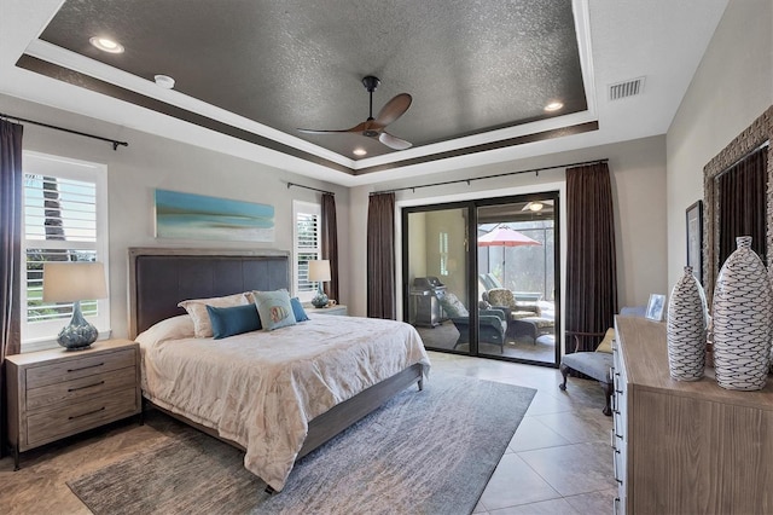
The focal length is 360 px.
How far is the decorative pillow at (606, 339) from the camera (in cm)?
381.4
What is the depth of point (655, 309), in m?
2.334
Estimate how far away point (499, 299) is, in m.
5.008
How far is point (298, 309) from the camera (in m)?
4.066
